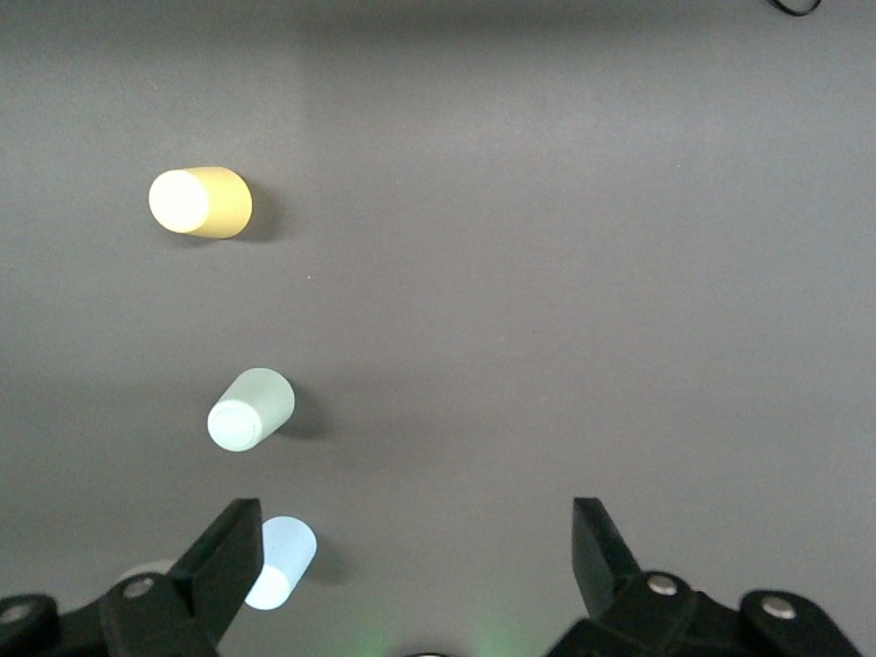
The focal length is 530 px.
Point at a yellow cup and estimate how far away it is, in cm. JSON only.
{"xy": [205, 201], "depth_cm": 49.1}
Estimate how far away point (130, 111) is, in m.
0.546
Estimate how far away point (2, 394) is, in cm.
61.7
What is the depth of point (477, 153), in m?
0.551
